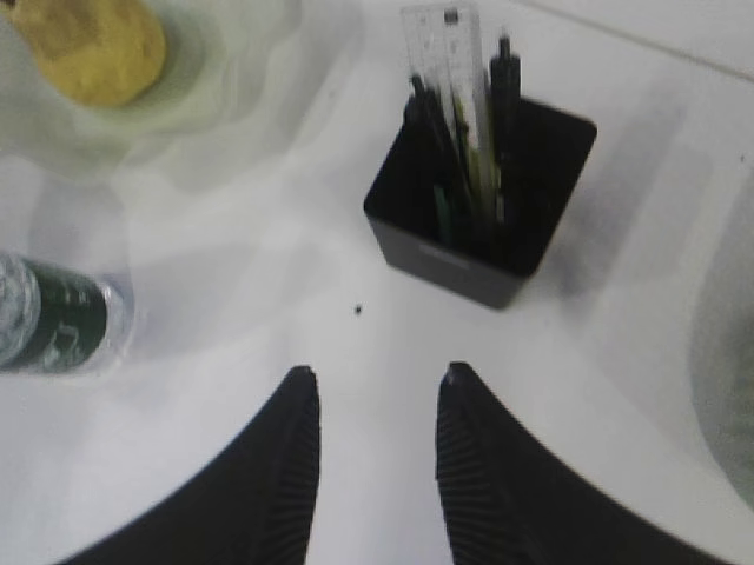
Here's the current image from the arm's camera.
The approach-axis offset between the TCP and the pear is 25.2 centimetres.
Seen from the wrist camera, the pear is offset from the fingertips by 14.9 centimetres to the left.
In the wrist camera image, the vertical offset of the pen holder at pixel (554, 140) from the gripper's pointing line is 1.9 centimetres up.
